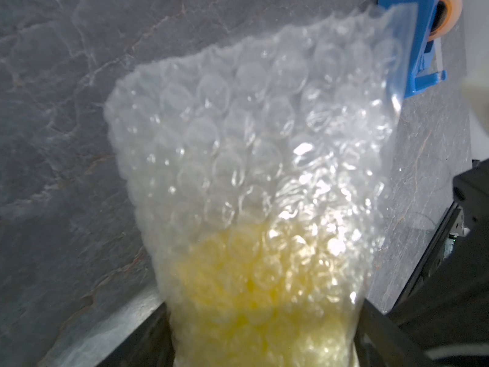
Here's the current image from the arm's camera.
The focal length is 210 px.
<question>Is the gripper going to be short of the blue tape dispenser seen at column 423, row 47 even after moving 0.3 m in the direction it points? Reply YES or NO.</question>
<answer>NO</answer>
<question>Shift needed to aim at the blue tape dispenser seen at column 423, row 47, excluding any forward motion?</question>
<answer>0.167 m right; 0.112 m up</answer>
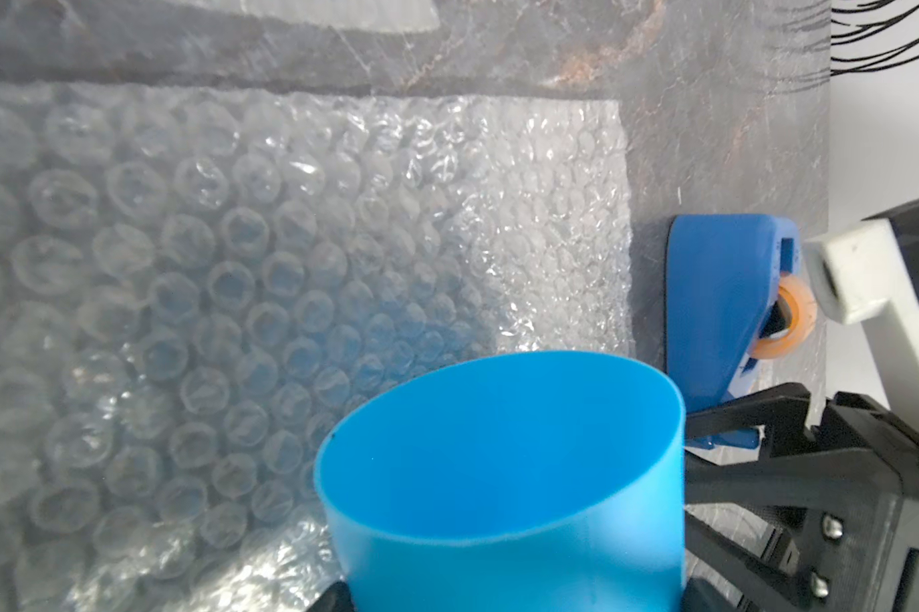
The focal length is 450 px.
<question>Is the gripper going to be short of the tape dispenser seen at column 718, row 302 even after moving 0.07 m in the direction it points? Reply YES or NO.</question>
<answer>YES</answer>
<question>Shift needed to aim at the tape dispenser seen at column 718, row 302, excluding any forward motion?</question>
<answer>0.099 m right; 0.004 m up</answer>
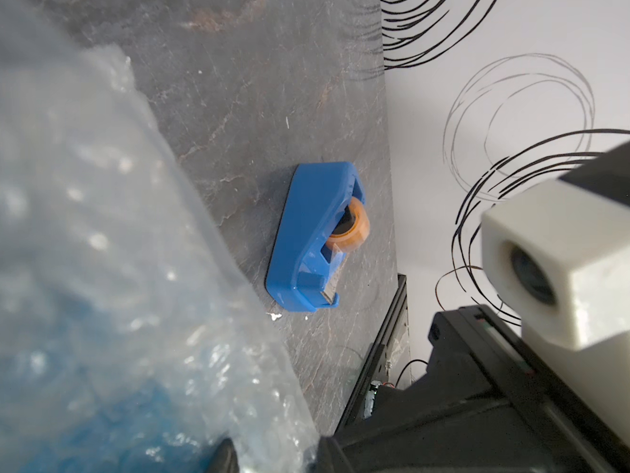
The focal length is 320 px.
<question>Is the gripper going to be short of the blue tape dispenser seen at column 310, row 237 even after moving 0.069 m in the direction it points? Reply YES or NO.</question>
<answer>YES</answer>
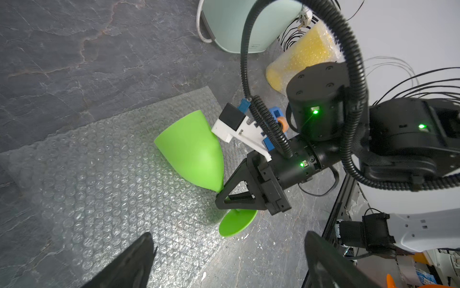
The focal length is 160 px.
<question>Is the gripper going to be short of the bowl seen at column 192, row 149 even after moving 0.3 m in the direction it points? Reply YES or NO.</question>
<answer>NO</answer>
